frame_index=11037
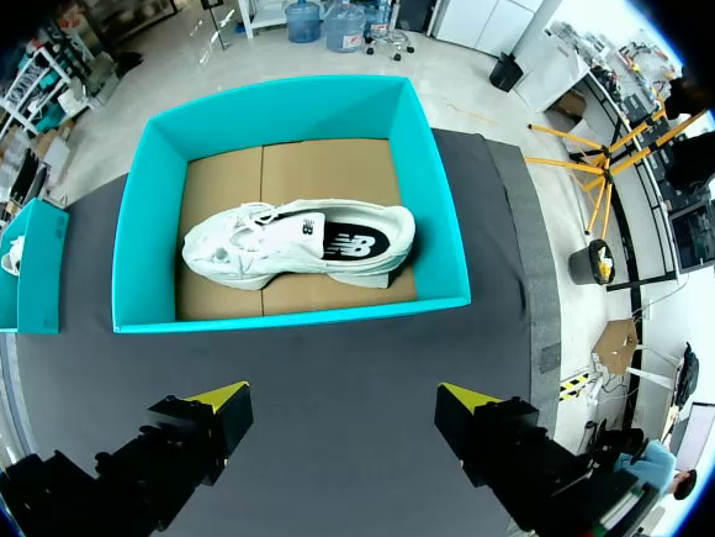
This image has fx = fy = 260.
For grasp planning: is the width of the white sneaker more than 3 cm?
yes
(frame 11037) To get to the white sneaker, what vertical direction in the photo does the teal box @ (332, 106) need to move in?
down
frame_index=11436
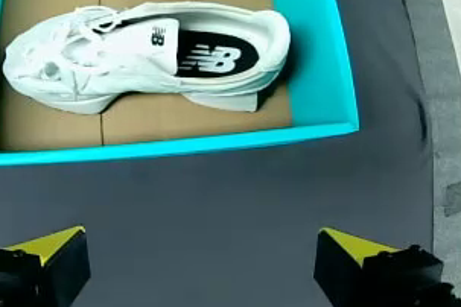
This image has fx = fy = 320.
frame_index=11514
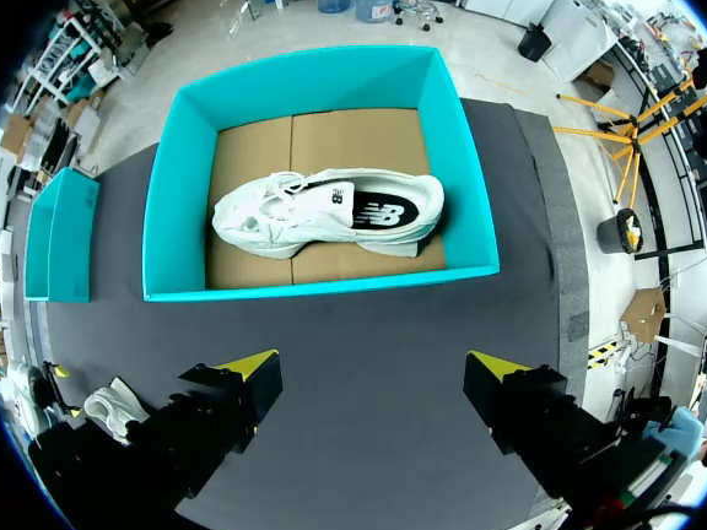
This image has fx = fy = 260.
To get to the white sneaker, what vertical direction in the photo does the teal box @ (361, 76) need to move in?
down
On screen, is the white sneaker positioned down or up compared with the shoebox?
down
